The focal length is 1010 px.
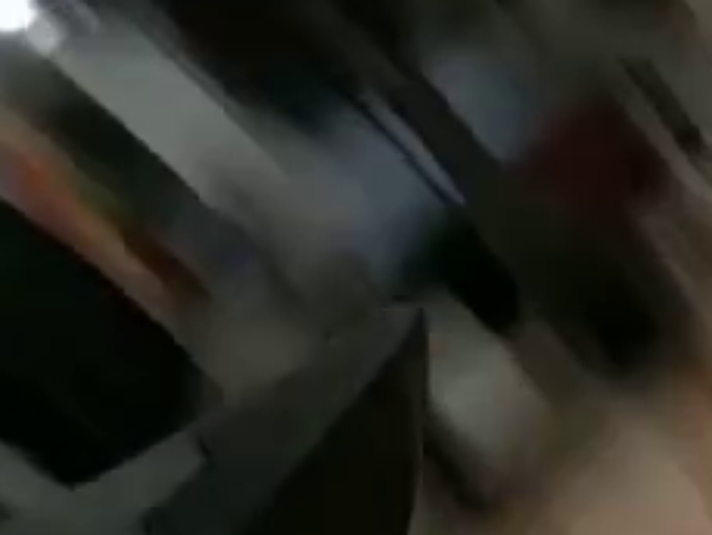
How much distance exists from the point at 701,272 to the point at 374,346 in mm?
783

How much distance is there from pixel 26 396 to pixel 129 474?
1.241m

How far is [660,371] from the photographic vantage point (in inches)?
30.60

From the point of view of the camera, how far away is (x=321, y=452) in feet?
0.261

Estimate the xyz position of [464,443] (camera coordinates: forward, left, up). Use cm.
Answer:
(90.1, -9.6, -15.2)

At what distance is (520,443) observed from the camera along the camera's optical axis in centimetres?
86.0

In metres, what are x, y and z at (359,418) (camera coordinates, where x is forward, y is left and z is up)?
(0.087, -0.001, -0.012)

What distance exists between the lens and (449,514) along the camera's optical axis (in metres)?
0.880

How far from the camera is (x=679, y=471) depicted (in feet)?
2.246

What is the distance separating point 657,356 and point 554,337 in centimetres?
9.6

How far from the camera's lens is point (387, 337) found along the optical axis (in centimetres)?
9.9

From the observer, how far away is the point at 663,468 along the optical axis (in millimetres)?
699

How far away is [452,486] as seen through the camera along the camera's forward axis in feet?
2.946

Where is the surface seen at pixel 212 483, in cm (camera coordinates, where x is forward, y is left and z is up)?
(7.2, 0.9, -1.4)

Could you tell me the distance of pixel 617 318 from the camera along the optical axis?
838 millimetres
